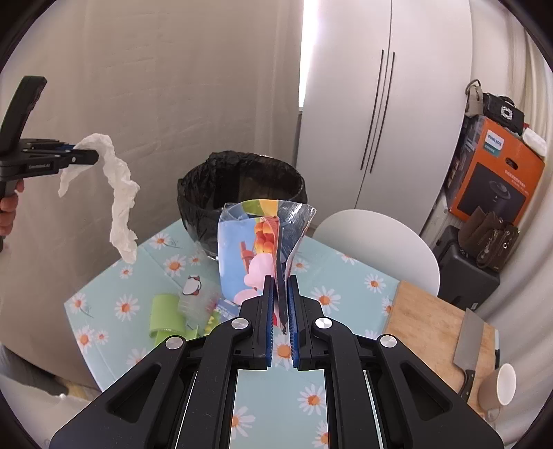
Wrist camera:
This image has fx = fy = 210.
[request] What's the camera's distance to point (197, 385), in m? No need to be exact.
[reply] Approximately 0.04 metres.
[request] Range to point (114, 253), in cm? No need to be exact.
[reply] Estimated at 61 centimetres.
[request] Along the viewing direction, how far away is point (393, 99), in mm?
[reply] The camera is 894 millimetres from point (393, 99).
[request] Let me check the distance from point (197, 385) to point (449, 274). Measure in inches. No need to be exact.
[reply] They're about 42 inches apart.
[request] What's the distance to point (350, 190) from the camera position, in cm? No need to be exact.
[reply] I'd estimate 138 centimetres.
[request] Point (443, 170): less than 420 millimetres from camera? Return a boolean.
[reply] false
